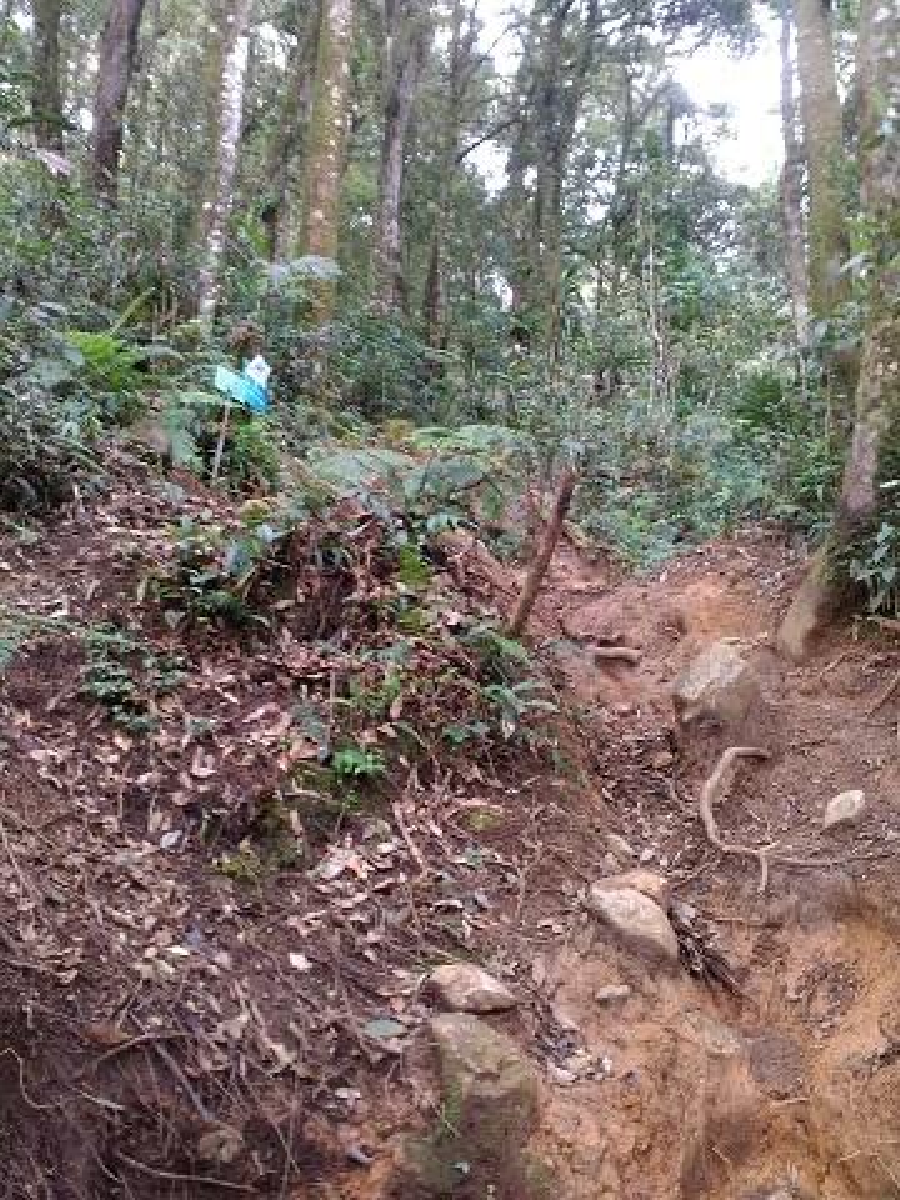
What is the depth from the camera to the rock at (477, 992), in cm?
402.3
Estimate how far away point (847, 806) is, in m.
5.172
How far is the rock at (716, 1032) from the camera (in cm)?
437.9
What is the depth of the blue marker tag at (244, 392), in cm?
580.9
